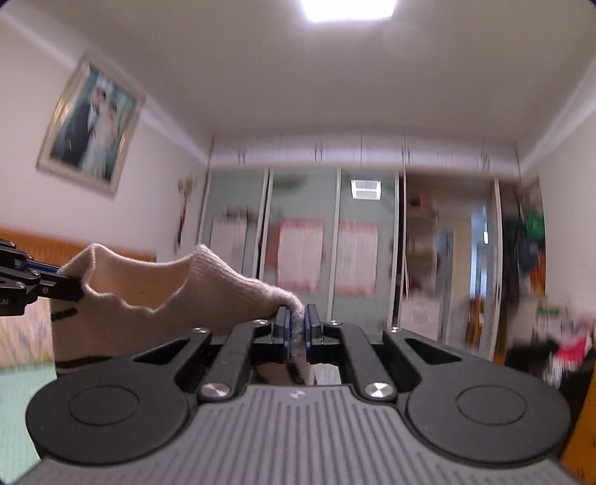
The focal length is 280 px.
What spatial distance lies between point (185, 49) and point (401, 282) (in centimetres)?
272.0

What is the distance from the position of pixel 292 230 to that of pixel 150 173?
4.641 ft

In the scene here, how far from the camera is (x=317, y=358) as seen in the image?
0.312 ft

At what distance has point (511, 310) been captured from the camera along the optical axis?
6.926 ft

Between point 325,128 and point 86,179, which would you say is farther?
point 325,128

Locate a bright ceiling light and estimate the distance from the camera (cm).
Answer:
(350, 9), 123.1 cm

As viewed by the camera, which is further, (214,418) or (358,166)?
(358,166)

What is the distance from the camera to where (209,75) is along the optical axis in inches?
79.12

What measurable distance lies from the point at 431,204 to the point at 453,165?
1.572ft

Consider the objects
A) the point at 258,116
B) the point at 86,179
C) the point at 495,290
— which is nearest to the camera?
the point at 86,179

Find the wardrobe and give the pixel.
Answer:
(335, 246)

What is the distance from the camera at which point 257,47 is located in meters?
1.71

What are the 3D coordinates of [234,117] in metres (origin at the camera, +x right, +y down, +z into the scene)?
(-0.694, -1.323, 2.642)

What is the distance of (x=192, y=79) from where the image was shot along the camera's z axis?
2053 millimetres

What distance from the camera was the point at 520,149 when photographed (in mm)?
2052

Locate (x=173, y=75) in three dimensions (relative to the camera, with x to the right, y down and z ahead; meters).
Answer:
(-1.147, -1.517, 1.972)

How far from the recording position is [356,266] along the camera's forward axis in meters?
2.46

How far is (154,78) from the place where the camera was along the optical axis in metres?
1.85

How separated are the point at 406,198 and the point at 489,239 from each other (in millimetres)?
971
